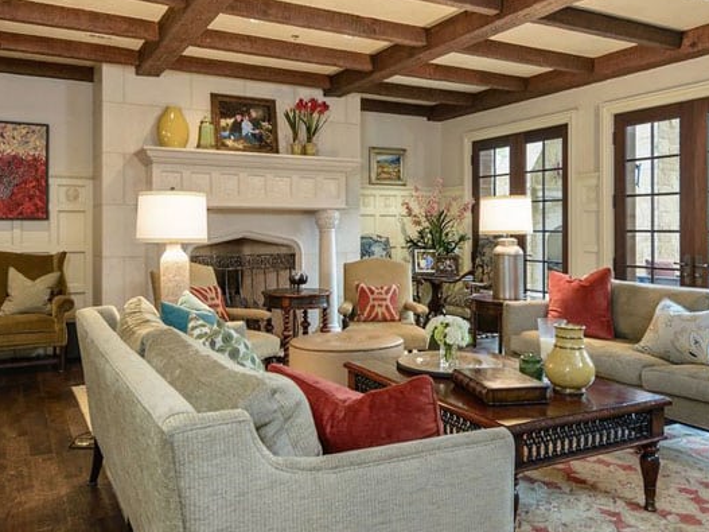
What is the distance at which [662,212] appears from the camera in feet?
17.4

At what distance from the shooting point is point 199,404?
167 centimetres

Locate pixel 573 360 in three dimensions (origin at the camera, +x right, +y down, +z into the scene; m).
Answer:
(0.87, 0.37, 2.69)

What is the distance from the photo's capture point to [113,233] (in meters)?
6.01

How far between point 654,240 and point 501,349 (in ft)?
5.52

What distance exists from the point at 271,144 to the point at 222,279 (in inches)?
52.7

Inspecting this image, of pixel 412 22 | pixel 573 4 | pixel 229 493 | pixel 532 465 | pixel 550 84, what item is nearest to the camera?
pixel 229 493

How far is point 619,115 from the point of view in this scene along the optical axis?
5642 millimetres

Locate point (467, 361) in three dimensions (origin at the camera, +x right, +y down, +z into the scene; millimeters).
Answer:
(540, 452, 3294)

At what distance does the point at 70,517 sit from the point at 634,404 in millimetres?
2238

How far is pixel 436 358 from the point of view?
339 centimetres

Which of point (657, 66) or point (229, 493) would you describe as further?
point (657, 66)

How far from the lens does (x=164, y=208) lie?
412 centimetres

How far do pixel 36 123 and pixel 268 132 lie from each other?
195 cm

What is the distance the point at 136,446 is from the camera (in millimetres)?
1672

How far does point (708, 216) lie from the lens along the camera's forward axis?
493cm

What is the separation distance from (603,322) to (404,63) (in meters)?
2.58

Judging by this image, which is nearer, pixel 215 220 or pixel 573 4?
pixel 573 4

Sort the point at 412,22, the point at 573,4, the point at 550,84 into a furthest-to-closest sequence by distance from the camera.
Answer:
the point at 550,84 > the point at 412,22 > the point at 573,4

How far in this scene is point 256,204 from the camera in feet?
20.6

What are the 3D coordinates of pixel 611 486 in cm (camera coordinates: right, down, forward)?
(110, 95, 294)

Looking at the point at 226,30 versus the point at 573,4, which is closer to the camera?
the point at 573,4

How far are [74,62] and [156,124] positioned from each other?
0.92m
